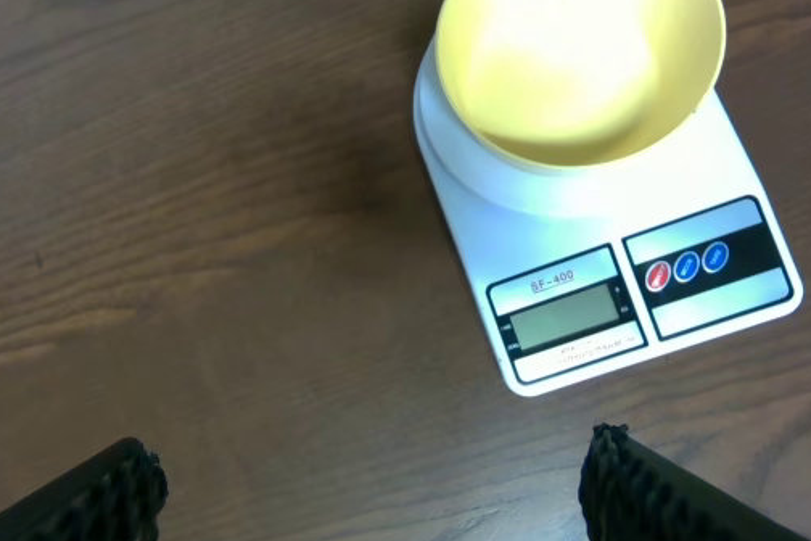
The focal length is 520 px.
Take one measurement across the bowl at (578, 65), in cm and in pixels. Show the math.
Physical size ≈ 11.0 cm
Edge pixels: (441, 80), (715, 80)
Size in the image = 715 − 441 = 274 px
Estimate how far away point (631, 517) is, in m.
0.081
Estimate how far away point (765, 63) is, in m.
0.285
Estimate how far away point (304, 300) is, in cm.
31.2
